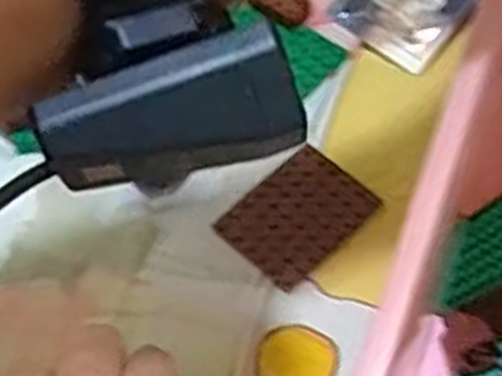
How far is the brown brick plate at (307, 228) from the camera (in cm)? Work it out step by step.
Edge pixels: (251, 263), (347, 172)
Physical size: about 6.0 cm
Apparent size = sqrt((347 - 251)^2 + (263 - 172)^2) = 132 px
Focal length: about 950 px
Depth = focal length * physical size / apparent size = 950 * 6.0 / 132 = 43.2 cm
